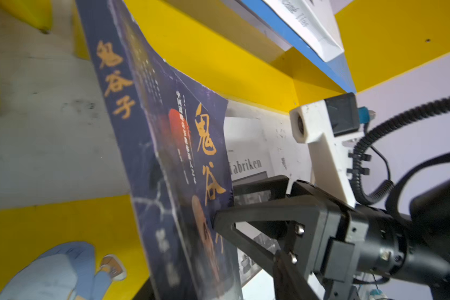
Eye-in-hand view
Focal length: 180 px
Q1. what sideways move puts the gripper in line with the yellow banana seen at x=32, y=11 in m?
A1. About 0.136 meters to the left.

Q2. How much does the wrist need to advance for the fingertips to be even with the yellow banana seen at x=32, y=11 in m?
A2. 0.092 meters forward.

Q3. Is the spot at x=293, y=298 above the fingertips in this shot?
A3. No.

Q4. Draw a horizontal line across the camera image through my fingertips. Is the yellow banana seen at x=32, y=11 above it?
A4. Yes.

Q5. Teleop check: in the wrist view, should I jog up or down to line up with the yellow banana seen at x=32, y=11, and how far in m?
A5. Go 0.117 meters up.

